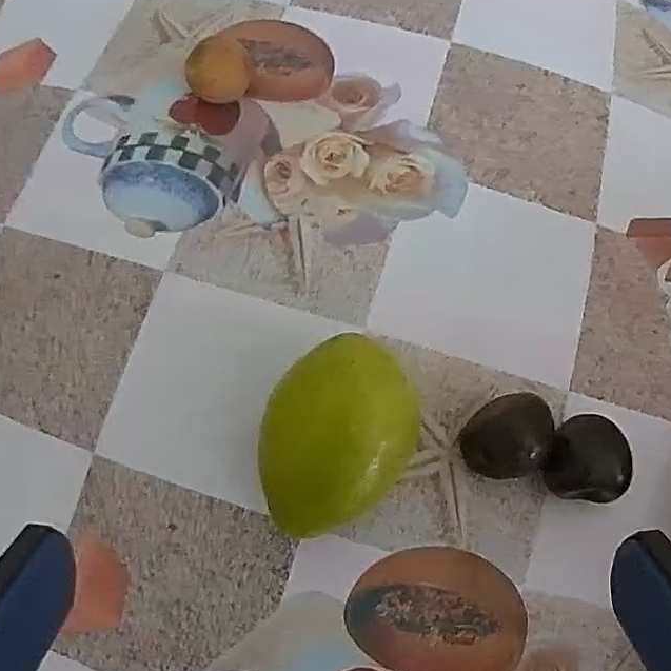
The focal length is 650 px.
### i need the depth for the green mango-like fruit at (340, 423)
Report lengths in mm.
154 millimetres

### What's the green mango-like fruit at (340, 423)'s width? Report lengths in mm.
48 millimetres

